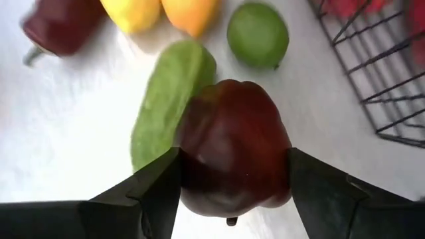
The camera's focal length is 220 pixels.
Q: Is the distance from the camera to the green cucumber at [165, 106] smaller than the distance from the camera to pixel [266, 210]? Return a boolean.
A: true
Q: Is the distance from the camera to pixel [118, 87] smaller than the distance from the camera to the yellow fruit at [132, 12]? Return a boolean.
A: false
Q: Is the distance from the camera to pixel [44, 52] smaller than the distance from the camera to pixel [330, 210]? Return a boolean.
A: false
Q: Is the distance from the camera to pixel [262, 201] smaller than the distance from the camera to pixel [296, 70]? Return a boolean.
A: true
Q: How far off is pixel [292, 137] from whoever took this picture in cm?
A: 19.2 cm
